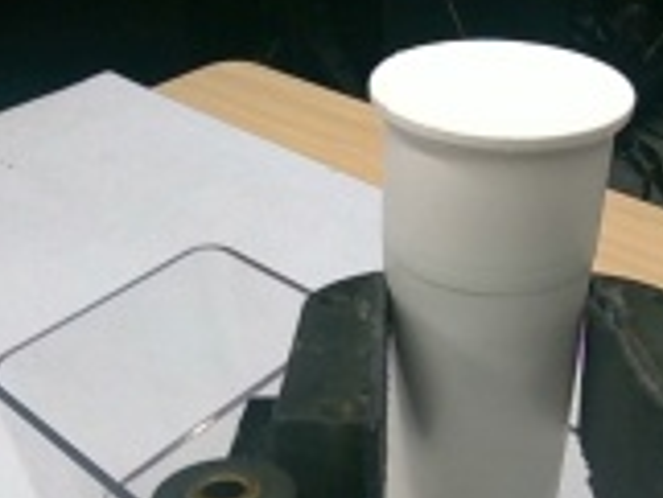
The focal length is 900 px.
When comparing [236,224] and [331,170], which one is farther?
[331,170]

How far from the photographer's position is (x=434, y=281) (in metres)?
0.092

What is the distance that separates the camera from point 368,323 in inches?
3.57

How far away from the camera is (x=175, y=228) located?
1.356 feet

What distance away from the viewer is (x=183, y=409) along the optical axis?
0.690ft

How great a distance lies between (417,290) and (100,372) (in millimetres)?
119

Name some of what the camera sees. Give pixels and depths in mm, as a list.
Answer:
- box (158, 347): 204 mm
- tube (483, 347): 94 mm

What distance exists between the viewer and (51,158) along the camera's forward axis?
1.577 feet

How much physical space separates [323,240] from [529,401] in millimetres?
300

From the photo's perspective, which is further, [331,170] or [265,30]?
[265,30]

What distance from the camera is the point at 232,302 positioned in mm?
209

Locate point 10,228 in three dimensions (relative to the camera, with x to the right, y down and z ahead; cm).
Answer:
(-14.7, -0.9, 42.5)

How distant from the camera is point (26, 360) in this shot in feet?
0.600

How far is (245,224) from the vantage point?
411mm

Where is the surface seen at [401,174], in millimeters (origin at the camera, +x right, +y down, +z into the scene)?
(7, -7, 89)

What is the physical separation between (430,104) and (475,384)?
0.102 feet

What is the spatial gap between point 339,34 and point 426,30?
0.153 metres

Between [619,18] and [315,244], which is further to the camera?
[619,18]
